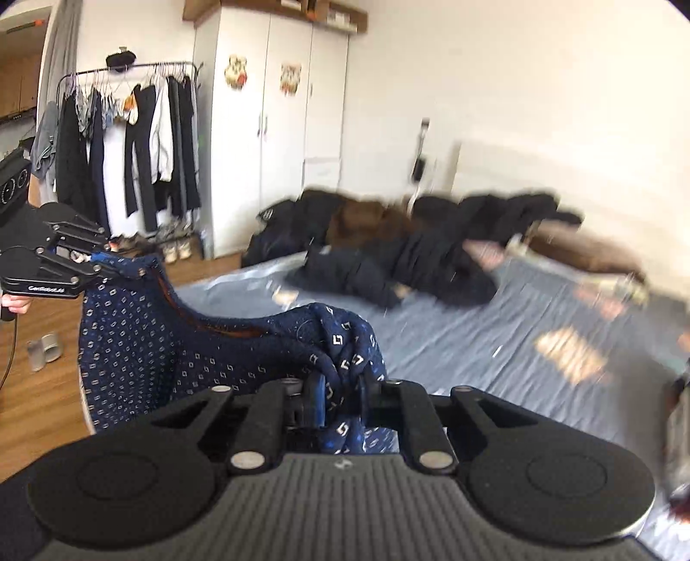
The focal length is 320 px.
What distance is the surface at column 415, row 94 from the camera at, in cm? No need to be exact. Somewhere near 193 cm.
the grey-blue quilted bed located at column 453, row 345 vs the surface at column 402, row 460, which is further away The grey-blue quilted bed located at column 453, row 345 is further away.
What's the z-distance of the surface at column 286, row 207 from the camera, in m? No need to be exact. The camera is 1.57 m from the surface at column 286, row 207.
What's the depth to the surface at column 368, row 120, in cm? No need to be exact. Maybe 229 cm.
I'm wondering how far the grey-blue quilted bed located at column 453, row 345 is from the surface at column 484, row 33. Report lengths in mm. Around 2010 mm.
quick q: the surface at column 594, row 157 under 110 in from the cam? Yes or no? yes
